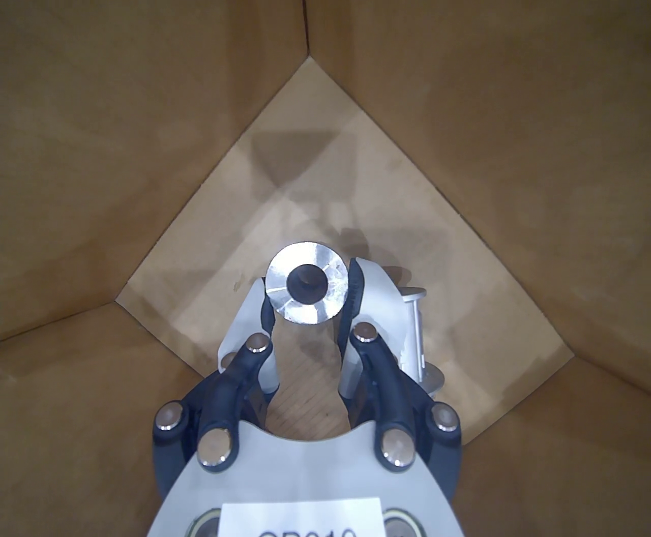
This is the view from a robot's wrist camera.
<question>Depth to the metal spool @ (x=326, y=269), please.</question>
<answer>Approximately 113 mm.</answer>
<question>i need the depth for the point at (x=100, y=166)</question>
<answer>Approximately 88 mm.</answer>
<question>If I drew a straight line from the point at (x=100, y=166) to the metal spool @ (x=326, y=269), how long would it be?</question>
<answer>Approximately 98 mm.</answer>
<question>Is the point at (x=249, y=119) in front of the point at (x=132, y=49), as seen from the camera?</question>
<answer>No.</answer>
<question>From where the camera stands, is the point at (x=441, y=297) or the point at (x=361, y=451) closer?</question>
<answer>The point at (x=361, y=451).</answer>
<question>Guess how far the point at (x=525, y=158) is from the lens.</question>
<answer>Approximately 81 mm.</answer>
